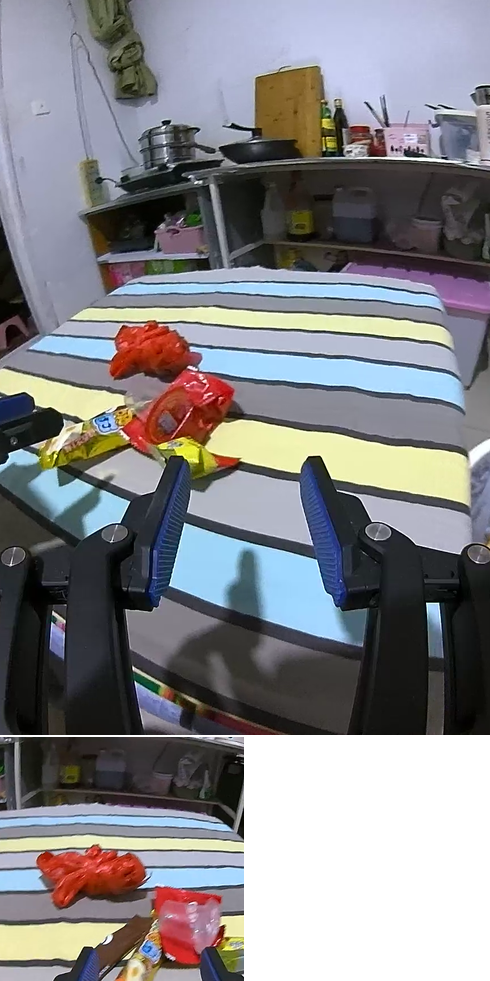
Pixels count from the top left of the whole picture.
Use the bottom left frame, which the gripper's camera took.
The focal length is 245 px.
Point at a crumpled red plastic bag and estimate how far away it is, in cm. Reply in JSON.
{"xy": [92, 874], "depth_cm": 23.8}
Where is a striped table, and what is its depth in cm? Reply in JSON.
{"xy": [2, 940], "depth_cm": 19.0}
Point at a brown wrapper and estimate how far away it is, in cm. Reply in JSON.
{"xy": [122, 942], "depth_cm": 20.3}
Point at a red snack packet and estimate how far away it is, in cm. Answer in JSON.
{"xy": [185, 924], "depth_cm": 19.4}
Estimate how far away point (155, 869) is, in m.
0.33
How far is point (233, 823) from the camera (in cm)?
109.6
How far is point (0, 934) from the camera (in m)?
0.20
